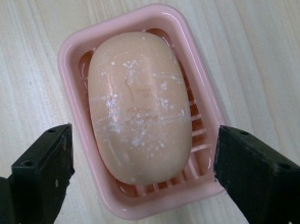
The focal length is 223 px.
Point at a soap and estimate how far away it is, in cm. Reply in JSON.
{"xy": [138, 105], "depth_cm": 12.1}
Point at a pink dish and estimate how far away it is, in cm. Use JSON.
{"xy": [75, 46], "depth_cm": 13.9}
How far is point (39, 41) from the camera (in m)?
0.18
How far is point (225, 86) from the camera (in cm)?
16.2
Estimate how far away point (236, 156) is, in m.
0.08
